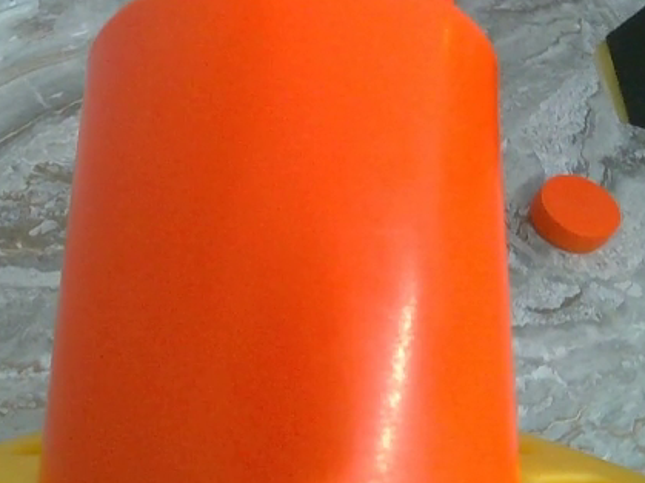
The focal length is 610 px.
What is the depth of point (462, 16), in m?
0.067
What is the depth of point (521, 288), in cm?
35.8
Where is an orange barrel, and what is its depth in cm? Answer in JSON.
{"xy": [279, 417], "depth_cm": 5.3}
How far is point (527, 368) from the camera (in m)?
0.327
